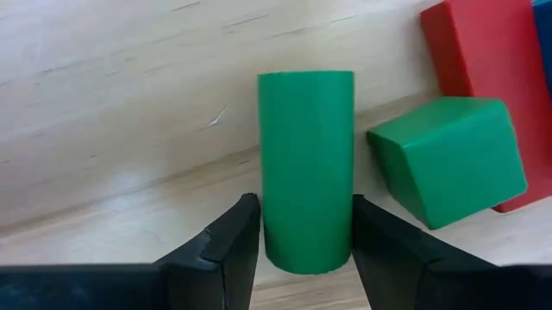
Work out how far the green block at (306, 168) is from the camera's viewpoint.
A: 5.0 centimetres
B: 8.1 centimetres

B

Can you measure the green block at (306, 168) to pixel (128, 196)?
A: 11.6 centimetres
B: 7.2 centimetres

B

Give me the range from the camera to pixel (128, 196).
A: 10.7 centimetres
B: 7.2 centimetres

A

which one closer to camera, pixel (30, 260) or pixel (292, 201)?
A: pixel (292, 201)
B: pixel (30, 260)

A

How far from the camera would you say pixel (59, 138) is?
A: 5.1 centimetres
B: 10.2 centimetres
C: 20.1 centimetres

B

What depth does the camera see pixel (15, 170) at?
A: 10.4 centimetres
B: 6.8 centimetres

A

